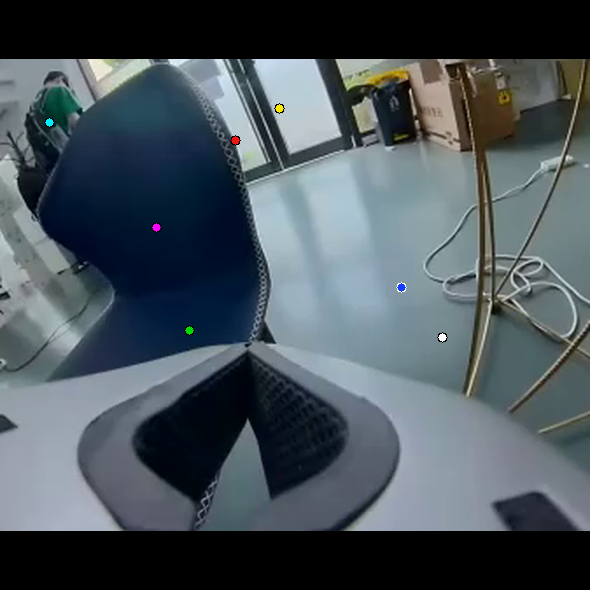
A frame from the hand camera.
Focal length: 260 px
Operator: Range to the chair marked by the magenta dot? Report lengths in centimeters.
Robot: Roughly 39.0 centimetres from the viewpoint.
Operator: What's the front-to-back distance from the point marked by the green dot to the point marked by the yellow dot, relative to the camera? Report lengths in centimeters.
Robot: Around 176.8 centimetres, I think.
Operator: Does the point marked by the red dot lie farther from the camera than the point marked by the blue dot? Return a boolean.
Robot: true
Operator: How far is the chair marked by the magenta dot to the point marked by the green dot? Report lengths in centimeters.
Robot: approx 17.8 centimetres
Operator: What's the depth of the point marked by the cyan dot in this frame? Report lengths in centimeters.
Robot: 104.3 centimetres or so.
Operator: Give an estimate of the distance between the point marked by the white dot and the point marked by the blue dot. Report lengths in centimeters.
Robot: 24.0 centimetres or so.
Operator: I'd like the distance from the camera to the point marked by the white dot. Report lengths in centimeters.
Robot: Looks like 70.7 centimetres.
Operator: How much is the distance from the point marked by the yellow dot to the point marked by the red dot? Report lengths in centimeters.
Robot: I get 57.5 centimetres.
